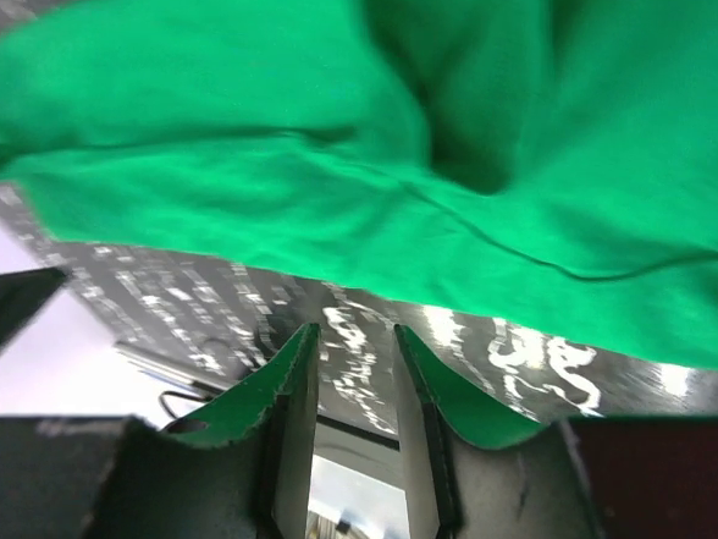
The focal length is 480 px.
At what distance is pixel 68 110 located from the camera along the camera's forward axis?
327 mm

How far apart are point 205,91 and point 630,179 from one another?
0.677 feet

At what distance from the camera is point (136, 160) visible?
0.304 metres

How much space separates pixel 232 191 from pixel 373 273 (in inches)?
3.80

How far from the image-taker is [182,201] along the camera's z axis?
316 millimetres

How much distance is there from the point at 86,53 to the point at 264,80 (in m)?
0.129

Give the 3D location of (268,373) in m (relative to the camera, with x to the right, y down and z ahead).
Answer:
(-0.020, 0.022, 0.103)

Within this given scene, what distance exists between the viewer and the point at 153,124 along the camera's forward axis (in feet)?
0.952

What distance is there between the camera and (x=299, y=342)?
0.125 m

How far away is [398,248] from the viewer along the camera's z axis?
0.244m

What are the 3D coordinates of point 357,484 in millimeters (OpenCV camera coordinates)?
(-3, 328, 726)

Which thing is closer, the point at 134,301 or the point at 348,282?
the point at 348,282

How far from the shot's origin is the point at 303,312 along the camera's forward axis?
39.8cm

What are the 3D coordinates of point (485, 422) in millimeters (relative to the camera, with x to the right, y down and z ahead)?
(20, 24, 74)

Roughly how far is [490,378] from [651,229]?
0.188 metres

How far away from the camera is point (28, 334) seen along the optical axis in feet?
2.430

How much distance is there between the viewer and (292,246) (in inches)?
11.18

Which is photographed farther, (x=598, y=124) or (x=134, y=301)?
(x=134, y=301)

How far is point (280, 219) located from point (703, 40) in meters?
0.202

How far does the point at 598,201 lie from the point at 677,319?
0.201 feet

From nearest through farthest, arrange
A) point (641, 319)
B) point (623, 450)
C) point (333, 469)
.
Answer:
point (623, 450) → point (641, 319) → point (333, 469)

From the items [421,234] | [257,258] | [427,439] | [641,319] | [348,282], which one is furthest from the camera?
[257,258]
